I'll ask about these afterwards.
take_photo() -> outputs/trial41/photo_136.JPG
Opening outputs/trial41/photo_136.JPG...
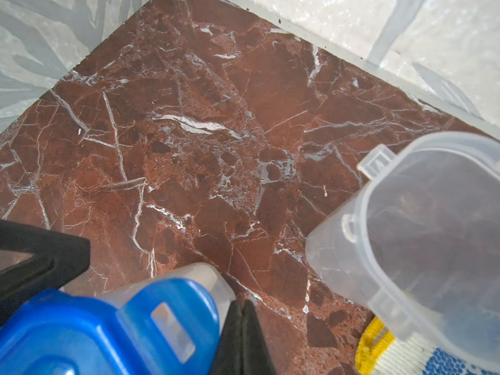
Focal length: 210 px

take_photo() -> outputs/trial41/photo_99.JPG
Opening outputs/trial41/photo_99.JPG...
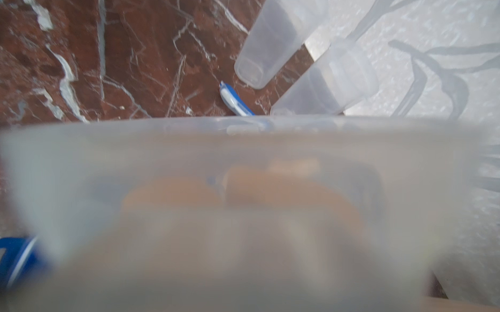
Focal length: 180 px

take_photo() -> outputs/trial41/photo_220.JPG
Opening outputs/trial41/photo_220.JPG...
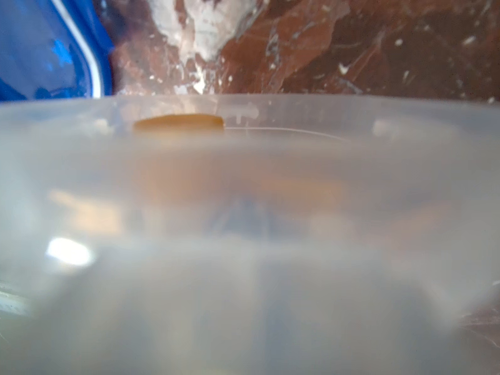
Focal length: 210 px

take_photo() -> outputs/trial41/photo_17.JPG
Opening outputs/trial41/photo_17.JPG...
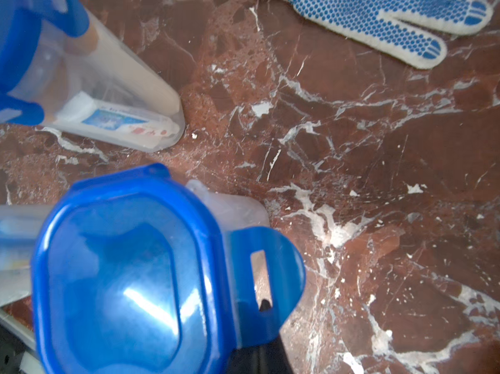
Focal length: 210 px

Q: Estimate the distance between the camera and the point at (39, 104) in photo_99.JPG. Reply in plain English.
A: Maybe 174mm.
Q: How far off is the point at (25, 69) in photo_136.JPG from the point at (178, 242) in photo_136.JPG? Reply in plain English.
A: Roughly 371mm in a straight line.
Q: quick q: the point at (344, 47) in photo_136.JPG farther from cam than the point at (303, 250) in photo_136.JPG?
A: yep
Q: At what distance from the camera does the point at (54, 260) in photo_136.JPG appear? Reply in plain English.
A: Maybe 90mm.
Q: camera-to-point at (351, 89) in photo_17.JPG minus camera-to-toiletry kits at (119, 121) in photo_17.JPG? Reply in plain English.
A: 31mm.
